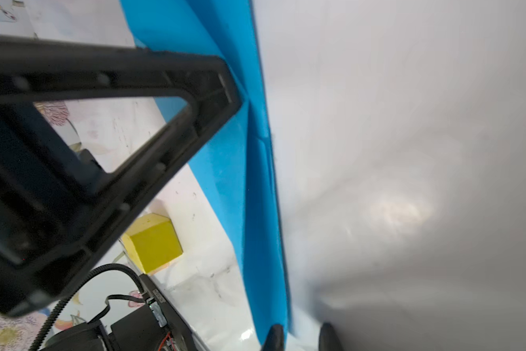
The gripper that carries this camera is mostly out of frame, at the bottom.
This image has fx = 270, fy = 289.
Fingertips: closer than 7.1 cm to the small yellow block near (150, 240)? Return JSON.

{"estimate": false}

